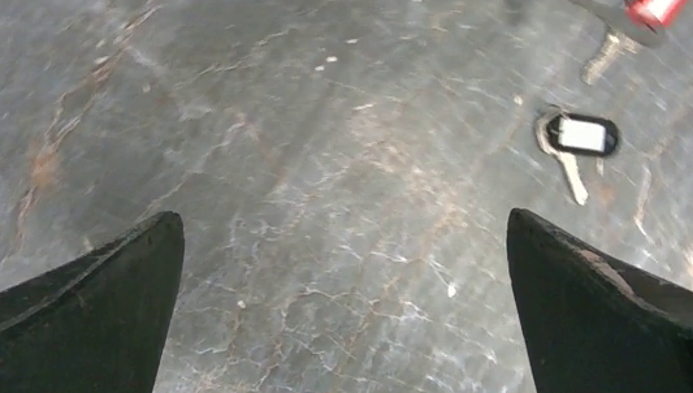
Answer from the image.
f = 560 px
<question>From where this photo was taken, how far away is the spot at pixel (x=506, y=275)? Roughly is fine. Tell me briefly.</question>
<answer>Roughly 0.30 metres.</answer>
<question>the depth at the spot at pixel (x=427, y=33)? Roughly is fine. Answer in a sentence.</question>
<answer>The camera is 0.28 metres from the spot at pixel (x=427, y=33).</answer>
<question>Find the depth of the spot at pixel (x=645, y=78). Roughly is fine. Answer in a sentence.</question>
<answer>I'd estimate 0.32 metres.</answer>
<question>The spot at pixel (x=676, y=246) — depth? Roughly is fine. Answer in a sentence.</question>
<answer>Its depth is about 0.33 metres.</answer>
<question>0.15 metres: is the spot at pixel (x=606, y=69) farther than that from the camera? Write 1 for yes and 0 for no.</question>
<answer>1</answer>
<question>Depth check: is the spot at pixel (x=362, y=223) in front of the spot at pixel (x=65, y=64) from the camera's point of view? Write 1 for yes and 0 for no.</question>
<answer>0</answer>
